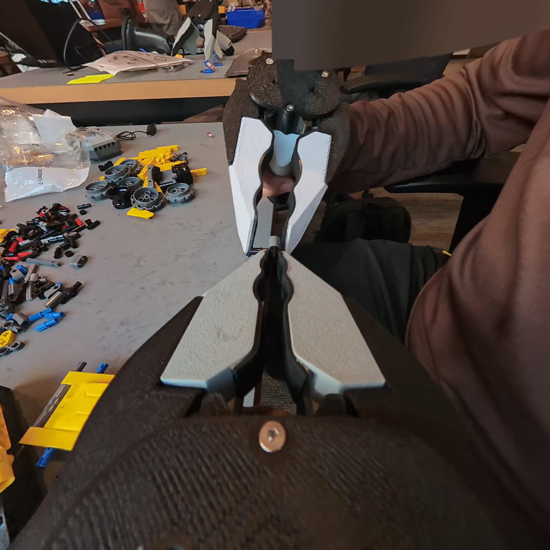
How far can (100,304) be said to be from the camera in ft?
0.704

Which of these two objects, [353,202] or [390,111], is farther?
[353,202]

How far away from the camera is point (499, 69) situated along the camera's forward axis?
0.250 m

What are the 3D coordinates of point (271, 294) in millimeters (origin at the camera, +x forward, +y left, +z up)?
(222, 3, -19)

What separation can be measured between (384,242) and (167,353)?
0.377 m

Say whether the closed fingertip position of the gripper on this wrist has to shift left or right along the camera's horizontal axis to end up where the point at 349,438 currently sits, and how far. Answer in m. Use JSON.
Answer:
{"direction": "right", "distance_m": 0.016}

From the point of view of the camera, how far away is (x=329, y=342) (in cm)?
7.6

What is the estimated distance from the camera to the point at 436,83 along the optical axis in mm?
287

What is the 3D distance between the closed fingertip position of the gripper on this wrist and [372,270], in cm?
22.7

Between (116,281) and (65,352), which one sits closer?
(65,352)

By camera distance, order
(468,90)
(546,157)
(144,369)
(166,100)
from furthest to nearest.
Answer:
(166,100), (468,90), (546,157), (144,369)

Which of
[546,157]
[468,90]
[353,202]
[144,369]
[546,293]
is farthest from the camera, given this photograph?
[353,202]

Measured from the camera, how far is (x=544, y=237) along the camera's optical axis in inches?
6.24

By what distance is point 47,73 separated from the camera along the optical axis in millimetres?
624

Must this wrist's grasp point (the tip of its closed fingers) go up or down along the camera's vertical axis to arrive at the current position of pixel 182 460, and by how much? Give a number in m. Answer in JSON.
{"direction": "down", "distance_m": 0.052}

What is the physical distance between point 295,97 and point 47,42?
1.000 metres

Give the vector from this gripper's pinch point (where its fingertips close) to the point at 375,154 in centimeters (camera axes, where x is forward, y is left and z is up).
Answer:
(14.0, -12.8, 13.8)

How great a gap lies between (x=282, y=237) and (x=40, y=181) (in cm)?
41.7

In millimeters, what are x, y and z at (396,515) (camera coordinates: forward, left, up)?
(40, -21, -42)

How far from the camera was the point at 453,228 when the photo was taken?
127.3 cm

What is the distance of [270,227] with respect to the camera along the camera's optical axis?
278mm

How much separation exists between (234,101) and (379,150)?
0.663ft

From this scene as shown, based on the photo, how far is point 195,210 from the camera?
30.9 cm

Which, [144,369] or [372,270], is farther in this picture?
[372,270]

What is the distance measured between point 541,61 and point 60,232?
0.547 meters

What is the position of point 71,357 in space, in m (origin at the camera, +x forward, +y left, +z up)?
(0.183, 0.161, -0.065)

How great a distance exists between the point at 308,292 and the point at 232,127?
0.142 meters
